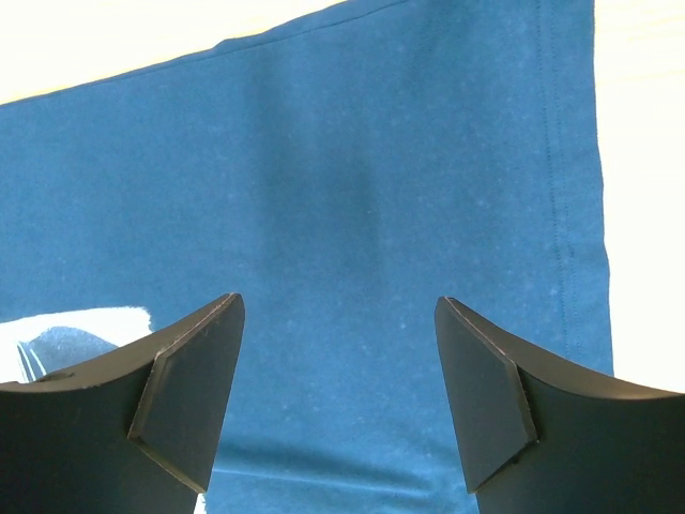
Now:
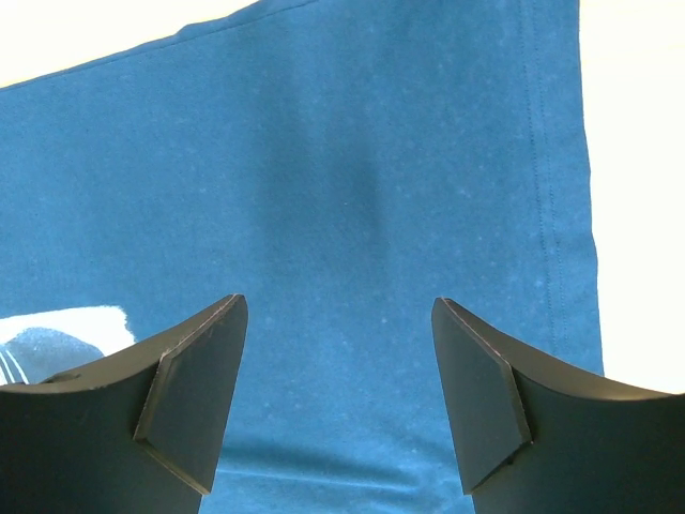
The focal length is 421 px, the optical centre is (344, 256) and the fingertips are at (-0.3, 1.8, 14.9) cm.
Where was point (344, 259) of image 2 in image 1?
[366, 265]
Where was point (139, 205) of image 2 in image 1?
[169, 209]
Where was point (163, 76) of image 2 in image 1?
[200, 87]
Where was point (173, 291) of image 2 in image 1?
[199, 293]
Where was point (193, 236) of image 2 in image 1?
[220, 240]
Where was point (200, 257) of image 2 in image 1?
[227, 261]
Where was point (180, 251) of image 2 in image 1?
[207, 254]
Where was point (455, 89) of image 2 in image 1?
[477, 106]
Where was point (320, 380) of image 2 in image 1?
[339, 383]
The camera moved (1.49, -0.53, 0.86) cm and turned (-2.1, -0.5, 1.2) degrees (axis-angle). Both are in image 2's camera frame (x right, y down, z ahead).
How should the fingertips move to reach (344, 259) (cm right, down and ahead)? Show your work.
Same point in image 1: (366, 265)
Lens distortion: small
Corrected for the turn = (366, 265) rotated by (2.1, 0.5, -1.2) degrees = (370, 249)
Shift in x = 370 - 344 = 26 px
Pixels from centre = 370 - 344 = 26 px
Depth = (focal length × move right - pixels from centre × move ahead) / shift = (421 × 1.49 - 26 × 0.86) / 26 = (627.29 - 22.36) / 26 = 604.93 / 26 = 23.3 cm
Right of the camera = (x - centre x) × depth / focal length = (344 - 344) × 23.3 / 421 = 0.0 cm
Down from the camera = (y - centre y) × depth / focal length = (259 - 256) × 23.3 / 421 = 0.2 cm
Offset = (right, down, depth) - fingertips = (0.0, 0.2, 23.3) - (-0.3, 1.8, 14.9) = (0.3, -1.6, 8.4) cm
Between the fingers? no
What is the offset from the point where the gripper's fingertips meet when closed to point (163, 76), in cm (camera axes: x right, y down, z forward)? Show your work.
Same point in image 1: (200, 87)
Lens distortion: small
Corrected for the turn = (200, 87) rotated by (2.1, 0.5, -1.2) degrees = (198, 72)
Shift in x = 198 - 163 = 35 px
Pixels from centre = 198 - 344 = -146 px
Depth = (focal length × move right - pixels from centre × move ahead) / shift = (421 × 1.49 - (-146) × 0.86) / 35 = (627.29 - (-125.56)) / 35 = 752.85 / 35 = 21.5 cm
Right of the camera = (x - centre x) × depth / focal length = (163 - 344) × 21.5 / 421 = -9.2 cm
Down from the camera = (y - centre y) × depth / focal length = (76 - 256) × 21.5 / 421 = -9.2 cm
Offset = (right, down, depth) - fingertips = (-9.2, -9.2, 21.5) - (-0.3, 1.8, 14.9) = (-8.9, -11.0, 6.6) cm
Between the fingers? no
